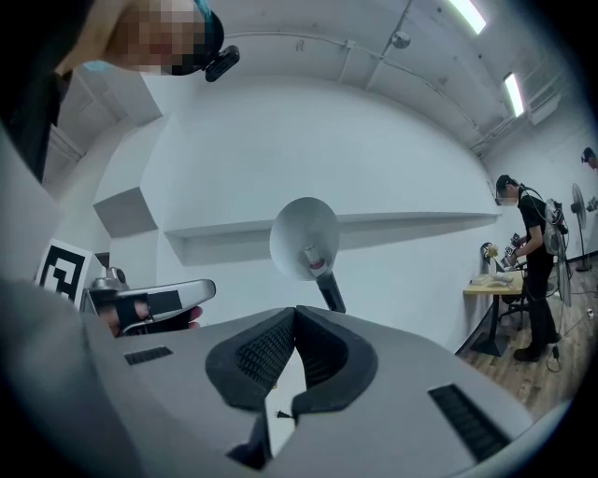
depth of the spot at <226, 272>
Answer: 63.7cm
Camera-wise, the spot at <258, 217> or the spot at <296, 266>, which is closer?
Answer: the spot at <296, 266>
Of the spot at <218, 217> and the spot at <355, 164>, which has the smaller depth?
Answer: the spot at <218, 217>
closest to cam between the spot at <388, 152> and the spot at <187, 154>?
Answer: the spot at <187, 154>
